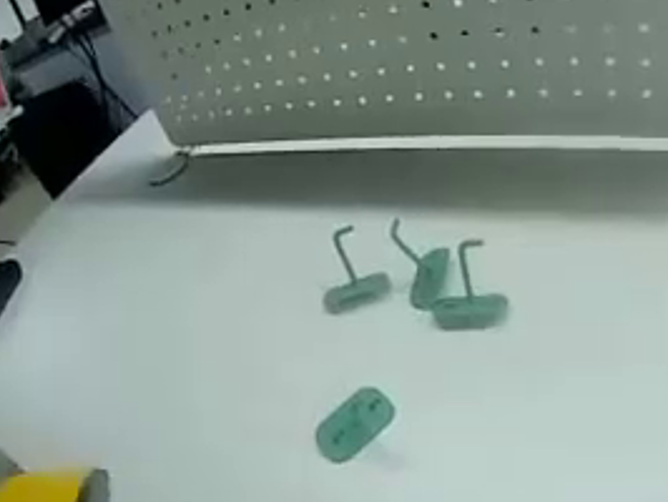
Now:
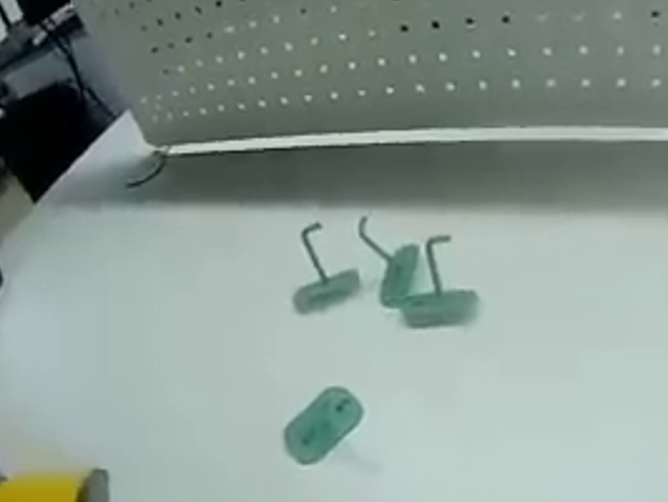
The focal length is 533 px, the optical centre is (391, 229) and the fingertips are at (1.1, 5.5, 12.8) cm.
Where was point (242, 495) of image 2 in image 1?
[269, 493]
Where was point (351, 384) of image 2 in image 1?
[383, 384]
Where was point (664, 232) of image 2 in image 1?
out of view
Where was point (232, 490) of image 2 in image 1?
[259, 488]
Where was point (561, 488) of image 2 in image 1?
[584, 488]
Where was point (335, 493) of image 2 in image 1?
[361, 491]
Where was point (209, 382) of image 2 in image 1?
[236, 381]
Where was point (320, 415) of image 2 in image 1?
[351, 414]
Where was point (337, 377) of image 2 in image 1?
[370, 378]
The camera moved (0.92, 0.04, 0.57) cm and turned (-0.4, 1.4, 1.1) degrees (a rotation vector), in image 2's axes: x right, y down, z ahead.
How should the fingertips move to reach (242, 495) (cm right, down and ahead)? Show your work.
Match in image 1: (269, 493)
Lens distortion: too large to triangulate
Depth by eye ≈ 24.6 cm
Right of the camera ≈ -7.8 cm
Down from the camera ≈ 13.9 cm
From the fingertips = (right, down, depth) − fingertips = (-7.8, 13.9, 24.6) − (1.1, 5.5, 12.8) = (-8.9, 8.4, 11.8) cm
Between the fingers? no
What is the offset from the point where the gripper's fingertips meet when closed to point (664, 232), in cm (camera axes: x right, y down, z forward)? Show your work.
Match in image 1: out of view, so can't triangulate
Depth by eye ≈ 30.0 cm
Right of the camera ≈ 16.9 cm
Down from the camera ≈ 0.1 cm
From the fingertips = (right, down, depth) − fingertips = (16.9, 0.1, 30.0) − (1.1, 5.5, 12.8) = (15.8, -5.4, 17.2) cm
Between the fingers? no
